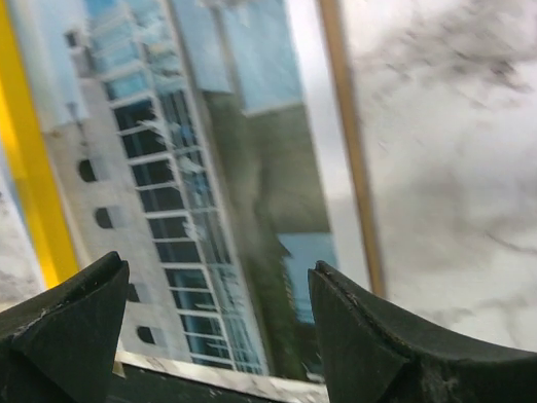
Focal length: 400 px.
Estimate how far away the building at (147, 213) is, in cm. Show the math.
Physical span ≈ 23.3 cm
Endpoints: (95, 17), (187, 359)
Apparent span = √((187 - 95)² + (359 - 17)²) = 354 px
Depth = focal length · physical span / apparent span = 400 · 23.3 / 354 = 26.3 cm
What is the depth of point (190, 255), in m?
0.257
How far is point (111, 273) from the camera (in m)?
0.137
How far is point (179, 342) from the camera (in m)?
0.294
